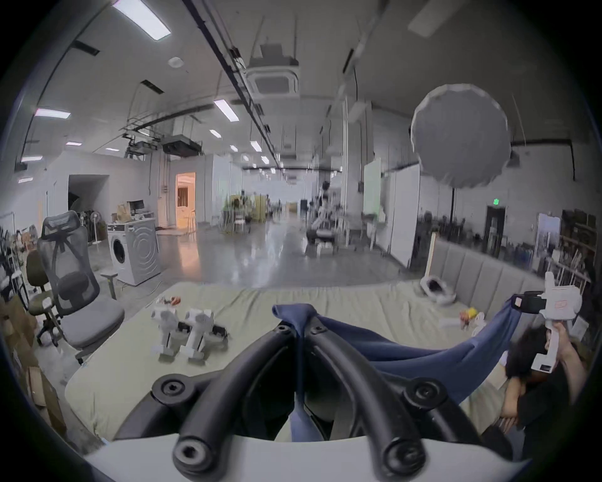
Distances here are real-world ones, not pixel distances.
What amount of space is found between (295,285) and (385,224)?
9.129ft

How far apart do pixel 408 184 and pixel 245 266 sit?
323.5 cm

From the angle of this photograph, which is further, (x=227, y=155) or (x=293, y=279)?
(x=227, y=155)

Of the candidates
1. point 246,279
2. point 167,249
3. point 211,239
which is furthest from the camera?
point 211,239

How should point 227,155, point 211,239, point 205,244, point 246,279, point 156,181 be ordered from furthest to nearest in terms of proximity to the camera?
point 227,155
point 156,181
point 211,239
point 205,244
point 246,279

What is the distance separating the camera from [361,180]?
19.168 ft

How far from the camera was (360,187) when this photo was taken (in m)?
5.870

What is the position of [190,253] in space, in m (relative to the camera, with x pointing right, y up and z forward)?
(-2.439, -0.244, 3.454)

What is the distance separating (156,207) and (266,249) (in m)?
5.450

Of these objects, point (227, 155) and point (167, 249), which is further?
point (227, 155)

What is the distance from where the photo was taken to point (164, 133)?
4.808m

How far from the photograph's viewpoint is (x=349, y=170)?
5.826 meters

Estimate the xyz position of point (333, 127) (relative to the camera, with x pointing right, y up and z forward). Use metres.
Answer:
(1.373, 4.891, 6.511)

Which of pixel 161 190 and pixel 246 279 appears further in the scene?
pixel 161 190

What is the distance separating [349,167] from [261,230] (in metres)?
3.846

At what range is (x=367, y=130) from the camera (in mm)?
5454

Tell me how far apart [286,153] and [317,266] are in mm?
6392

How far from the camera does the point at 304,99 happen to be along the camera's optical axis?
5.412 m

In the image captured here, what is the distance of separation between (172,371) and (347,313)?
858 millimetres

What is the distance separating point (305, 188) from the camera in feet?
24.462

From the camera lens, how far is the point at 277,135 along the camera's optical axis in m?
7.289

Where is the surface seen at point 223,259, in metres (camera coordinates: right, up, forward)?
(-1.470, -0.342, 3.184)

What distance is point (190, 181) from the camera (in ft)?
20.667
